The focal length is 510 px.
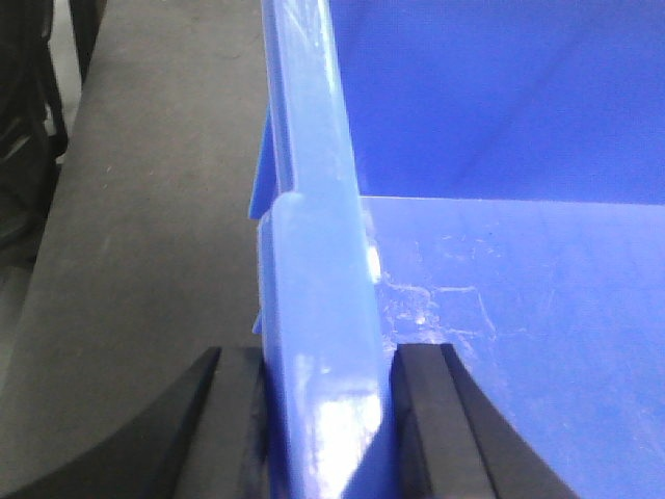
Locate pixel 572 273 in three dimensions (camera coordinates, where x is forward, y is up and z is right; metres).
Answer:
(0.333, -0.030, 0.164)

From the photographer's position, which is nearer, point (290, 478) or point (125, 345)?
point (290, 478)

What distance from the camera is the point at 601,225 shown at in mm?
355

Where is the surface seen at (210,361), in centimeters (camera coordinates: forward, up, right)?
(9.7, -2.5, -2.0)

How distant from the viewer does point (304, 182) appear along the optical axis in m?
0.110

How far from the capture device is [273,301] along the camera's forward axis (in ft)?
0.318

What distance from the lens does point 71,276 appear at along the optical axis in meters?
0.515

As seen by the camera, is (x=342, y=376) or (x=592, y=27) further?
(x=592, y=27)

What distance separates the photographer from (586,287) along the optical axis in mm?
331

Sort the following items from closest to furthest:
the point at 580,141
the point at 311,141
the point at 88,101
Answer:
the point at 311,141
the point at 580,141
the point at 88,101

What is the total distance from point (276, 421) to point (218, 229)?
1.637 feet

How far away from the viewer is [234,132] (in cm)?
68.0

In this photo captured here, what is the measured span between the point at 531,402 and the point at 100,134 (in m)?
0.572

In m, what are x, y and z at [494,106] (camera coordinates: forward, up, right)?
(0.278, 0.065, 0.095)

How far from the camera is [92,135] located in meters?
0.643

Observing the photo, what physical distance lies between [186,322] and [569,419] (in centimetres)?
34.4

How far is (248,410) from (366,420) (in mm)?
20

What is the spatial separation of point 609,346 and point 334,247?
0.285 m

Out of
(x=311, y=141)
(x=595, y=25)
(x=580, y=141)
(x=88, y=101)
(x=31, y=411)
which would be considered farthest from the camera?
(x=88, y=101)

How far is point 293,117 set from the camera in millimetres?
115

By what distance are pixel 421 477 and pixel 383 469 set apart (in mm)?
14

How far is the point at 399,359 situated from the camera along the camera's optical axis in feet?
0.311

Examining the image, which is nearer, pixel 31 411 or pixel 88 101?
pixel 31 411
